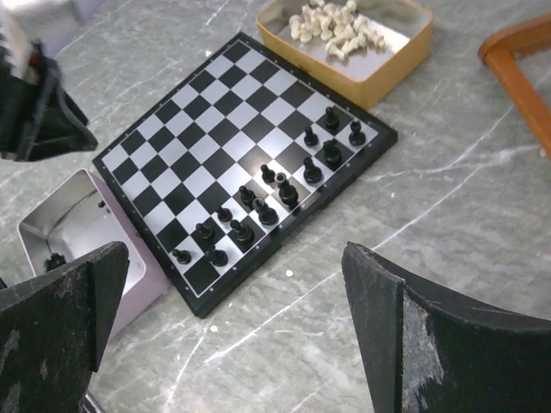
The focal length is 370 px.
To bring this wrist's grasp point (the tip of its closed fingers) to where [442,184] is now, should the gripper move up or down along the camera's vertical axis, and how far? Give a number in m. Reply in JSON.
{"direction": "up", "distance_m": 0.040}

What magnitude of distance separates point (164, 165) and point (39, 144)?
0.154 metres

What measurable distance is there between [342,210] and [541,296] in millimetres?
179

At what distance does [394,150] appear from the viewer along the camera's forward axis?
0.406 m

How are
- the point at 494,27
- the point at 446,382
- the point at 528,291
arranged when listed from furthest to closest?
the point at 494,27
the point at 528,291
the point at 446,382

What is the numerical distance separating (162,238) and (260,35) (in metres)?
0.327

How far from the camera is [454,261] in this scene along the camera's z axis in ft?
1.134

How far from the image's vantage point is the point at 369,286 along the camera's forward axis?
0.118 meters

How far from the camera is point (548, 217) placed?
0.341 meters

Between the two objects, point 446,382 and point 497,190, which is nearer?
point 446,382

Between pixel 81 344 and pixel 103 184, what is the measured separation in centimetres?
40.4

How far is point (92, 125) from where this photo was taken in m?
0.558

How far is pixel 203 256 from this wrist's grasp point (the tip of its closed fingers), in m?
0.256

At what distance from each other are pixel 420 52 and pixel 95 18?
0.602m

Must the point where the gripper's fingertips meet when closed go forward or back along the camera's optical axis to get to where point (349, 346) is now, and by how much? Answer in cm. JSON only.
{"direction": "forward", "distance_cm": 18.9}

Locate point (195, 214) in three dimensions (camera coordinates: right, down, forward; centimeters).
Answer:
(-9.2, 0.9, 42.0)

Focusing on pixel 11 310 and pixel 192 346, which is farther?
pixel 192 346

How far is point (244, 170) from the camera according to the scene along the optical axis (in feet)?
1.399

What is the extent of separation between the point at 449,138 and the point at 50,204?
476 millimetres

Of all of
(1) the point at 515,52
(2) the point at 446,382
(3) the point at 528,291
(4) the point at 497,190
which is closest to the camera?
(2) the point at 446,382

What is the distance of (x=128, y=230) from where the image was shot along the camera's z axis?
410mm

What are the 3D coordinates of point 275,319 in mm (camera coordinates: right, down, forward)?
(-1, 110, 365)

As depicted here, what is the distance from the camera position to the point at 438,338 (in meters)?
0.077

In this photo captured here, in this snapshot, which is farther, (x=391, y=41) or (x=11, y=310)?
(x=391, y=41)

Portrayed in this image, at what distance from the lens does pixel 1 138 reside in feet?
0.964

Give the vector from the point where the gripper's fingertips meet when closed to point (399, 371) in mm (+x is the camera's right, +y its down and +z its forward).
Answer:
(48, 24, -52)

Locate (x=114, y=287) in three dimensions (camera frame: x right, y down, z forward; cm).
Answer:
(-5.8, 3.0, 13.2)
